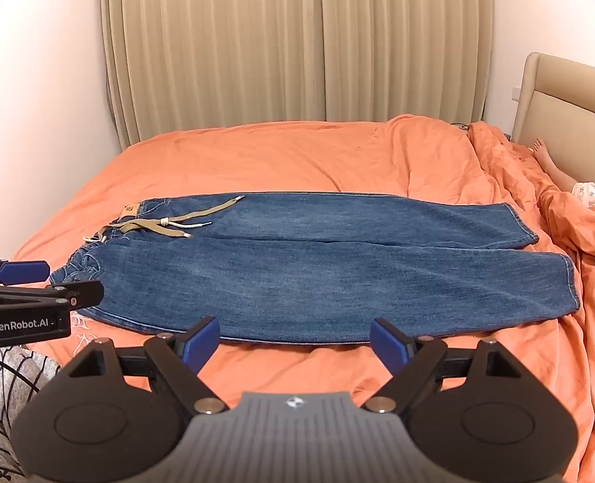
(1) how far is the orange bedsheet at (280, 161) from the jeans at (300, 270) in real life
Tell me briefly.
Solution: About 438 mm, straight-line.
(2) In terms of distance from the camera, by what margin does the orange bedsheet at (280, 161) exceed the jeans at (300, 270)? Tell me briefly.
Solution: Estimated 338 mm.
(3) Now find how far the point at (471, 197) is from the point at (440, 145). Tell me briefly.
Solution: Roughly 275 mm.
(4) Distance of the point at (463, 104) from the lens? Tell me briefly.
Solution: 1675 mm.
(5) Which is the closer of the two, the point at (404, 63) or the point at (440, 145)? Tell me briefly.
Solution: The point at (440, 145) is nearer.
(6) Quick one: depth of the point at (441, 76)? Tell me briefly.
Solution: Estimated at 1530 mm.
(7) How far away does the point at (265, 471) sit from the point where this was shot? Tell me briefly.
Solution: That's 37 mm.
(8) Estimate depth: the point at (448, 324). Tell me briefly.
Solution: Around 351 mm.
